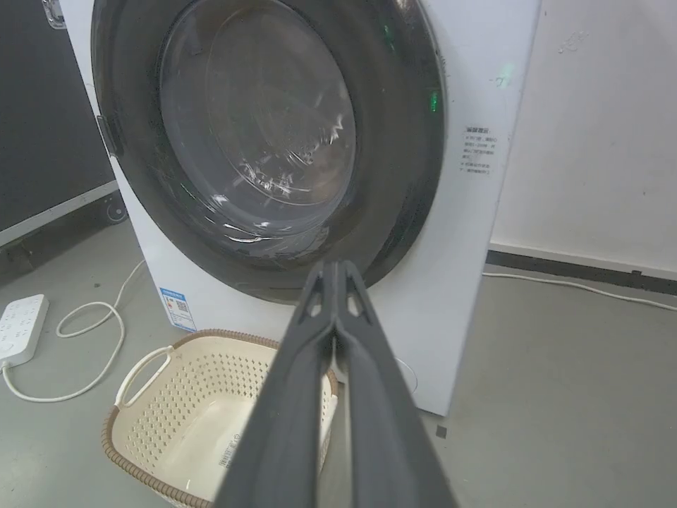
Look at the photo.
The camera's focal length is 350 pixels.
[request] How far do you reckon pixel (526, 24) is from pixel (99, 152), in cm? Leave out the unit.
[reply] 130.8
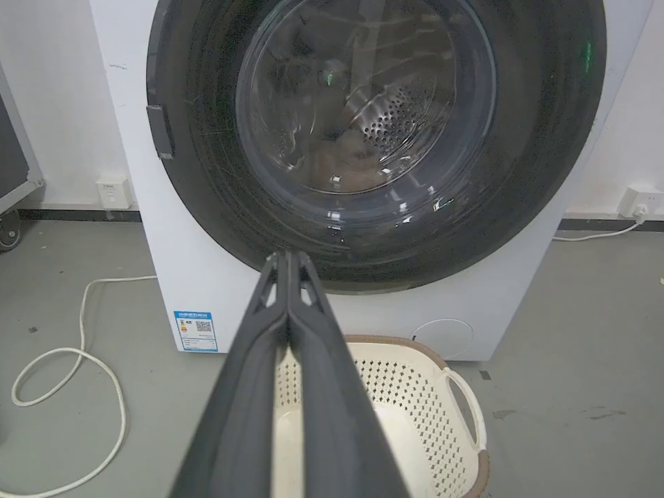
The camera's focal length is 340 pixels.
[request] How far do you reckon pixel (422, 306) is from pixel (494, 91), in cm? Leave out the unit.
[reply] 34.0
